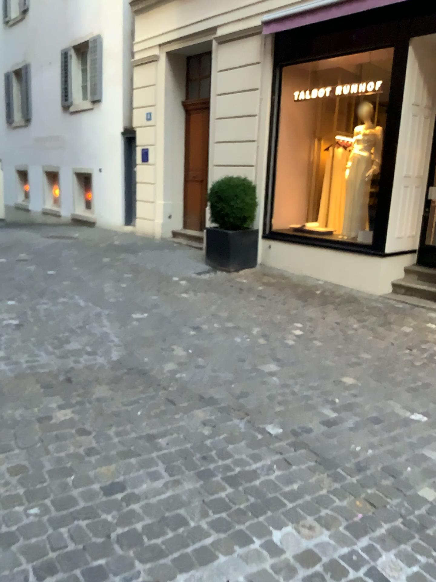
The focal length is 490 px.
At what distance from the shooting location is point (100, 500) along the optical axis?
2.01m

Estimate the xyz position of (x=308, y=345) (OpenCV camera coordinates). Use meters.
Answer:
(0.84, 0.56, 4.48)

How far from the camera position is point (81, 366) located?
3406mm

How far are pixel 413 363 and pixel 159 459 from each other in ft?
9.08

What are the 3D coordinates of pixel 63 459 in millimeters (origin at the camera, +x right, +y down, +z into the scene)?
(-713, 810, 2270)

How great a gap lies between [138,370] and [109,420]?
0.79 metres

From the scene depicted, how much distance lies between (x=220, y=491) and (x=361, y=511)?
63 centimetres

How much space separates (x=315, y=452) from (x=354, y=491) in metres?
0.34

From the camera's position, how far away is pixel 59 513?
6.25ft

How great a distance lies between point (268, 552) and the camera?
1.84 m

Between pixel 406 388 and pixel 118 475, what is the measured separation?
2394mm

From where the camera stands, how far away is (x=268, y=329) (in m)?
4.85

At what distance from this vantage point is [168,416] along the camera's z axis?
2.82 m

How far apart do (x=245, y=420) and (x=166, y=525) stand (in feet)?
3.43

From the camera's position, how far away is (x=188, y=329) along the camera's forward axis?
456 centimetres

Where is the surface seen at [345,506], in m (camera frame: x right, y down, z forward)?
(0.57, 0.98, 2.17)

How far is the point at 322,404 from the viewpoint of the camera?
3.23 m

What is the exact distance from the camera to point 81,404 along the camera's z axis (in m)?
2.83
